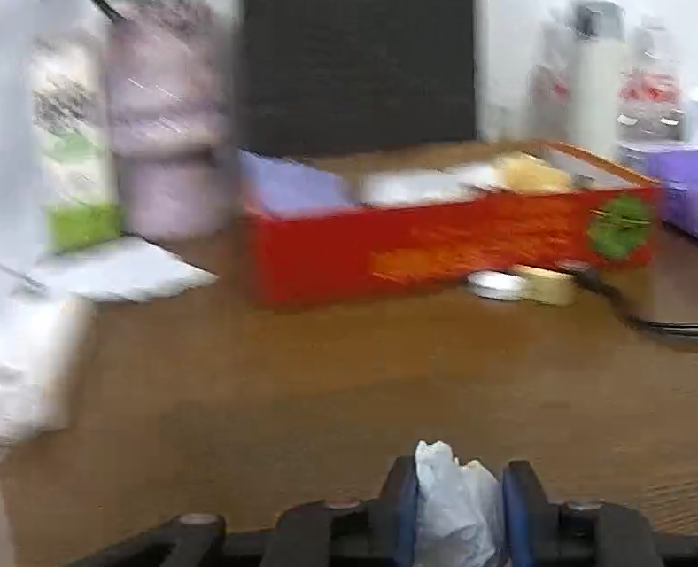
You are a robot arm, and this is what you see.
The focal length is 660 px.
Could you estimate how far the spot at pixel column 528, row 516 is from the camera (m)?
approximately 0.102 m

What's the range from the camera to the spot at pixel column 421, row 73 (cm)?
approximately 66.6 cm

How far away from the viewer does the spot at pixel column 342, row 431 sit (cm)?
approximately 33.4 cm

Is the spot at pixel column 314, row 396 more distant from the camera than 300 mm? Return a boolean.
true

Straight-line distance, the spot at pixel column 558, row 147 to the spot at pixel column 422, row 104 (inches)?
approximately 6.0 in

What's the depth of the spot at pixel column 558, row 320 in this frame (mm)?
approximately 430 mm

